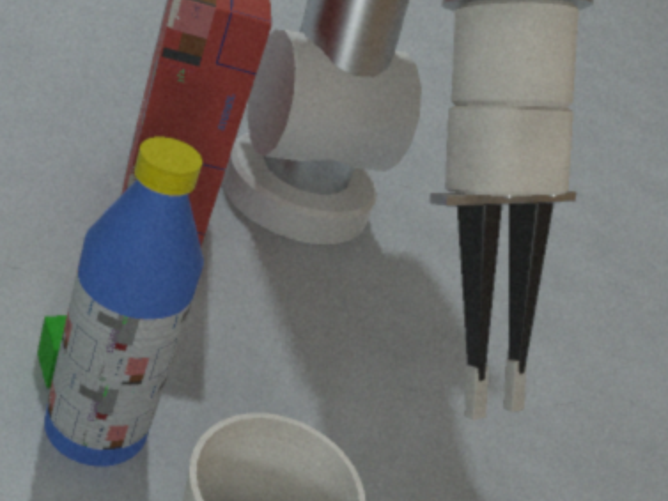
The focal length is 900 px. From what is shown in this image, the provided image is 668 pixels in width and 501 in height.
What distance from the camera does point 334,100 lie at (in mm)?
698

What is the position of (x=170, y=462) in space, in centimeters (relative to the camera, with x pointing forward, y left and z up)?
(52.9, 9.7, -12.6)

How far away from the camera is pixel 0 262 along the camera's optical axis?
24.18 inches

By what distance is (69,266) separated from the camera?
0.64 meters

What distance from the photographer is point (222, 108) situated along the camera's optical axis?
1.891ft

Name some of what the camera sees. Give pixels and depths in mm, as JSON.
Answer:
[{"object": "box", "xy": [206, 52], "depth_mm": 552}, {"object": "bottle", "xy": [126, 310], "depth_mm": 442}]

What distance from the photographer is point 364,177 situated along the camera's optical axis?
2.658 ft

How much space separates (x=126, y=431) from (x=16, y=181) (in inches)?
11.06

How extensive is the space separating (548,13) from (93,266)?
262 millimetres

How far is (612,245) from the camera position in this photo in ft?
3.11

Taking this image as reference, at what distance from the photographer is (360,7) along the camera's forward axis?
68.7 centimetres

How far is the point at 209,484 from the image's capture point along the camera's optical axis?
44.3 cm

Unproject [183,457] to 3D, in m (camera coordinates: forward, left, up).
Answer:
(0.536, 0.090, -0.124)

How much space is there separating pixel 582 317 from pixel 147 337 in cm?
47.9
